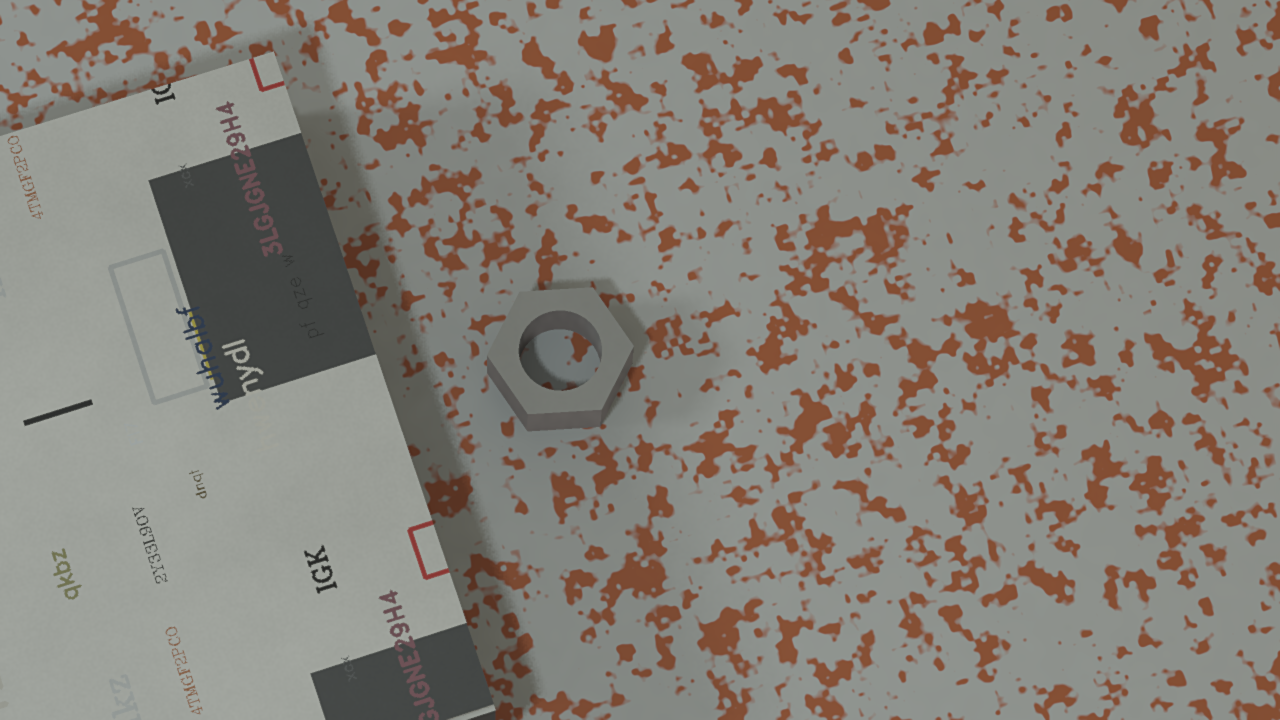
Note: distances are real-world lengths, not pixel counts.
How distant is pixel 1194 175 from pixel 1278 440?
5.9cm

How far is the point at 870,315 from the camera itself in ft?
3.423

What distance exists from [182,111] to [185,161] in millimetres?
10

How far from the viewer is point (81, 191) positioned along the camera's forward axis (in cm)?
100.9

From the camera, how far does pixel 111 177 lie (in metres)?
1.010

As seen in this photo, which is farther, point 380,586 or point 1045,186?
point 1045,186

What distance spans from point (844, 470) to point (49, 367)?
0.162 meters

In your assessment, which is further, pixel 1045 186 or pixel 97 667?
pixel 1045 186

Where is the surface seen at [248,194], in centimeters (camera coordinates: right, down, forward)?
(-7.7, -3.3, 101.0)

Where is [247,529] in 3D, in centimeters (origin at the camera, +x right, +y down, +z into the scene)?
(-7.6, 3.3, 99.1)

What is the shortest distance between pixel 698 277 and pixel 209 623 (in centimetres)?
13.1

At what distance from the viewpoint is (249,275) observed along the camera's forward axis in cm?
100.5

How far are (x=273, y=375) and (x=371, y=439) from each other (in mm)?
23

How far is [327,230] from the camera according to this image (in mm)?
1008

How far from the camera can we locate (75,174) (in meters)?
1.010

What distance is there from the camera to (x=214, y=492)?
99.3 cm

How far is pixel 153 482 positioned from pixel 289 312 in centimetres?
4.3

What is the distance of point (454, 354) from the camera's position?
1.039m

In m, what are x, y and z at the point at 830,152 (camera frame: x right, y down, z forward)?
(0.039, -0.043, 1.053)

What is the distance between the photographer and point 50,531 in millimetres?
990
